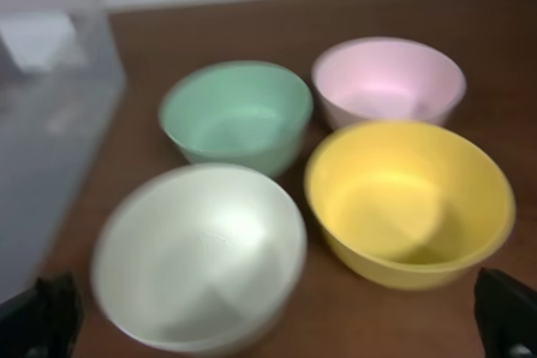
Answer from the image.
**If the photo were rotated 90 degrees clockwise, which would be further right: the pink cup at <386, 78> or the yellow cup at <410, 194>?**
the pink cup

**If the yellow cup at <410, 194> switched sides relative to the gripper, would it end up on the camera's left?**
yes

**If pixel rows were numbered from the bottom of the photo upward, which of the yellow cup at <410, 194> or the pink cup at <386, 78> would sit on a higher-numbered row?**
the pink cup

